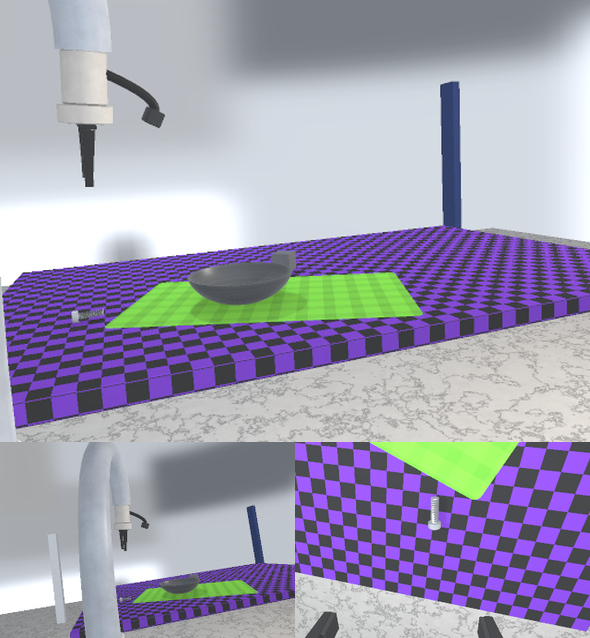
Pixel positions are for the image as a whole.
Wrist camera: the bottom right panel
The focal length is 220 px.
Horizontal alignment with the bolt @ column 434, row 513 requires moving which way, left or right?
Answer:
Right.
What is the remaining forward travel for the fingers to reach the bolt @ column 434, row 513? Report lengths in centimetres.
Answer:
Looks like 20.5cm.
